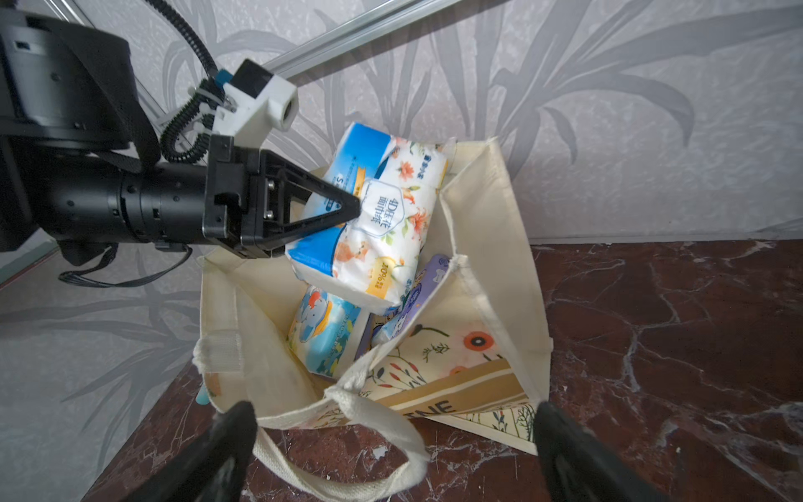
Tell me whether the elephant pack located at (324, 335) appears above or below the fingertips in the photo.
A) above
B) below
A
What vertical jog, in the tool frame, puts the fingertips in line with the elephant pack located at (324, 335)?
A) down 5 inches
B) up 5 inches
A
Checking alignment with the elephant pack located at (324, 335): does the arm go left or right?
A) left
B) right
A
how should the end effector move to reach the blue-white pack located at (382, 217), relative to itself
Left 0 inches, up 0 inches, forward 6 inches
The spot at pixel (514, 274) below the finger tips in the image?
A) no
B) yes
A
